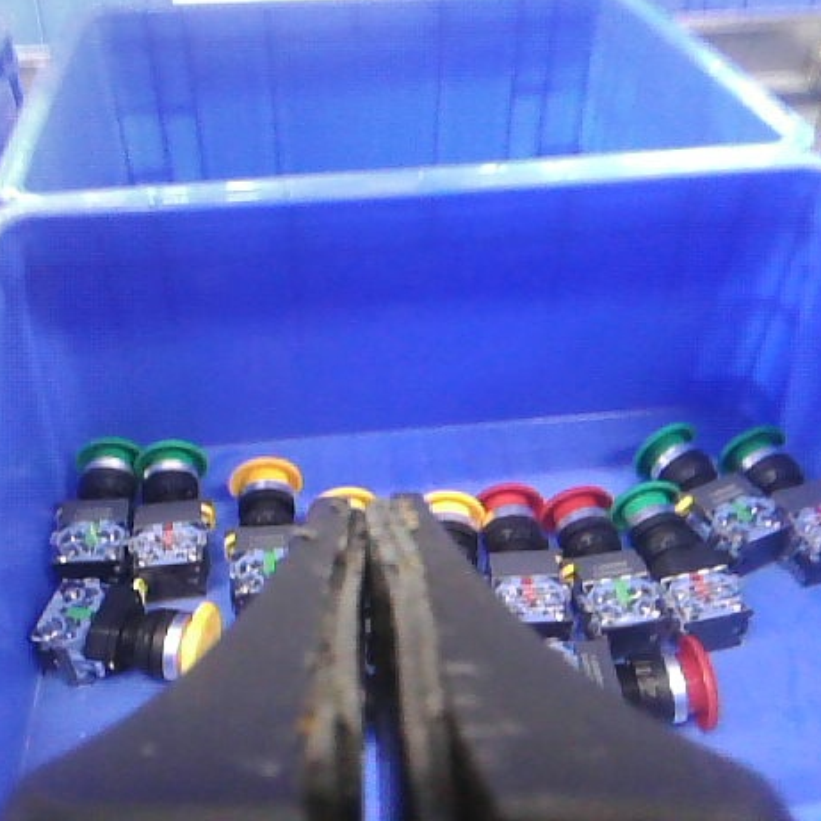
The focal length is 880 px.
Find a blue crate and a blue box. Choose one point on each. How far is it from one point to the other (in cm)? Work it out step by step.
Blue crate: pixel (209, 91), depth ≈ 66.4 cm
Blue box: pixel (465, 330), depth ≈ 46.5 cm
Gap in the image plane ≈ 25.2 cm
Depth gap = 66.4 - 46.5 = 19.9 cm
Straight-line distance = √(gap in the image plane² + depth gap²) = √(25.2² + 19.9²) = 32.1 cm
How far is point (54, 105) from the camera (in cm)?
51.2
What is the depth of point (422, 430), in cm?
50.3
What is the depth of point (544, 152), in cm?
72.2
